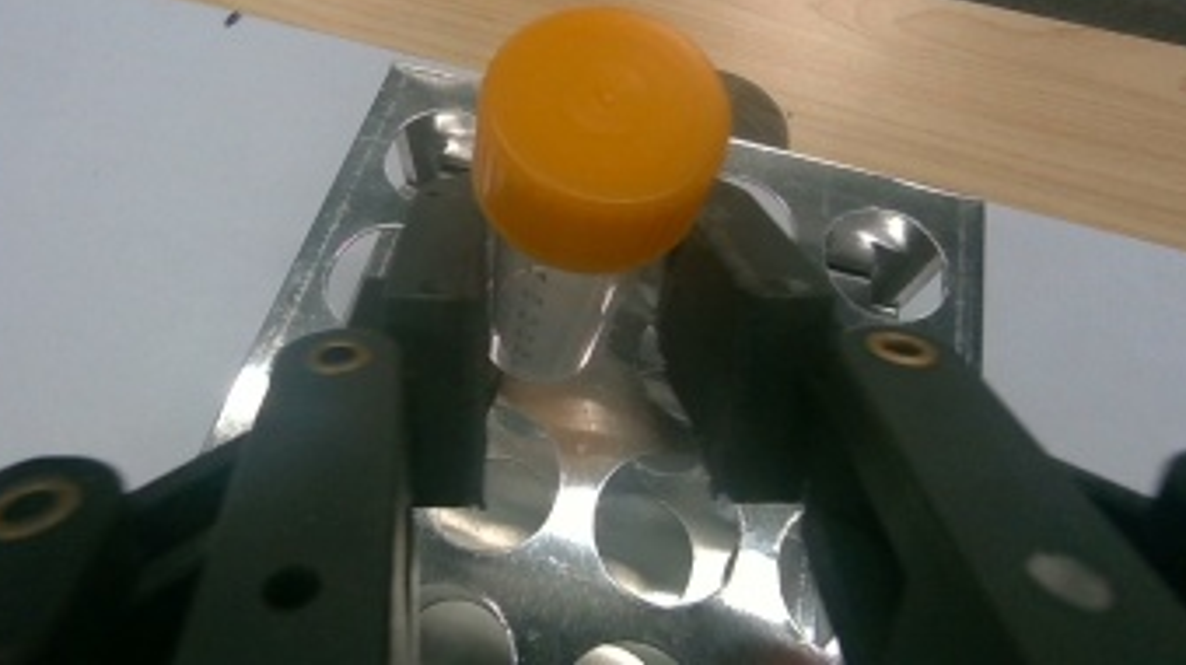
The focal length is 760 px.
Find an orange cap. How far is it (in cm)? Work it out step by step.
Location: (606, 117)
Endpoints: (554, 265), (637, 16)
Size in the image = √((637 − 554)² + (265 − 16)²) = 262 px
Actual size ≈ 2.0 cm
Depth = focal length × actual size / size in the image = 760 × 2.0 / 262 = 5.8 cm
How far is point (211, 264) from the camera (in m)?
0.197
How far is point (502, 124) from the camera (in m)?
0.058
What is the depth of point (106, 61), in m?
0.232
